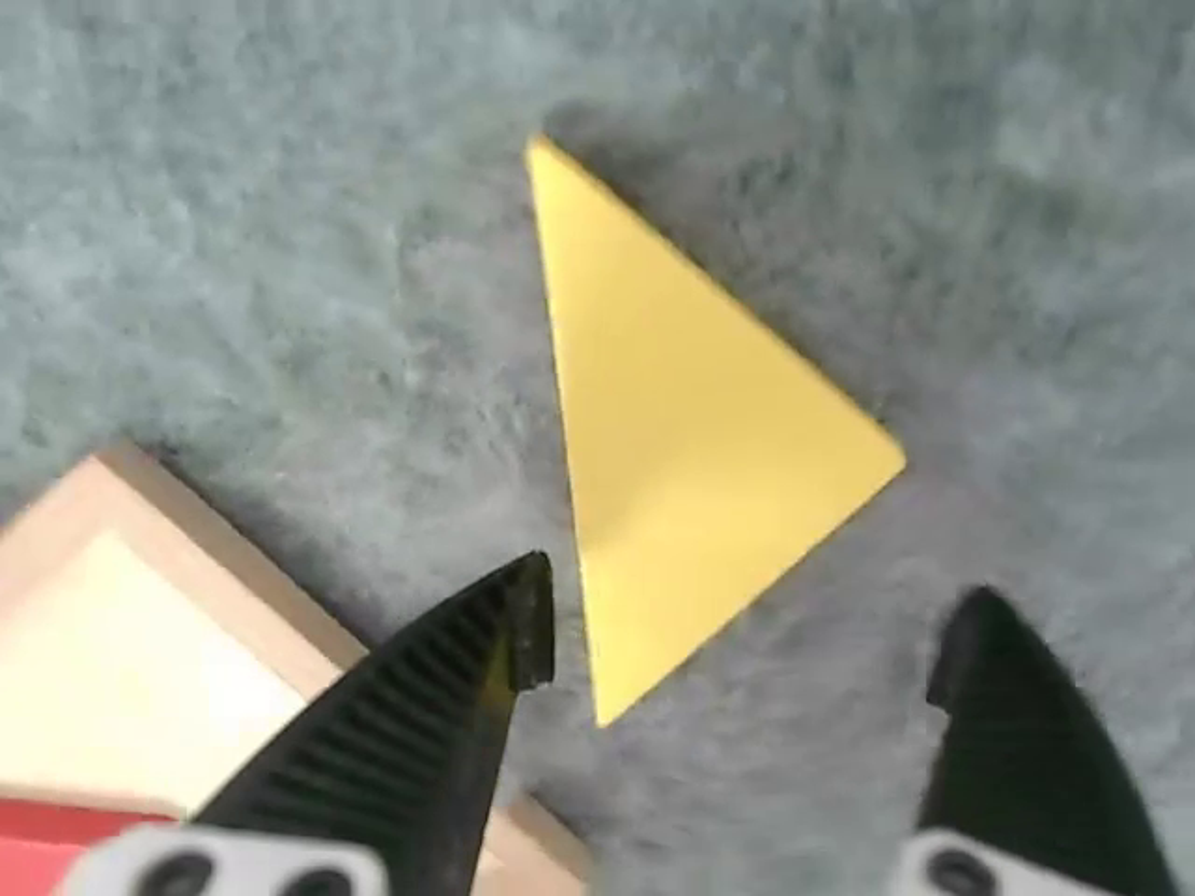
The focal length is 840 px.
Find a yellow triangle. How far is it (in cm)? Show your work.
Location: (691, 469)
Endpoints: (564, 433), (851, 398)
Size in pixels = √((851 − 564)² + (433 − 398)²) = 289 px
True size ≈ 4.2 cm
Depth = focal length × true size / size in pixels = 840 × 4.2 / 289 = 12.2 cm
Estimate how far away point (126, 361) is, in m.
0.128
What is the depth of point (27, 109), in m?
0.112
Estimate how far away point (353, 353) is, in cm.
12.7
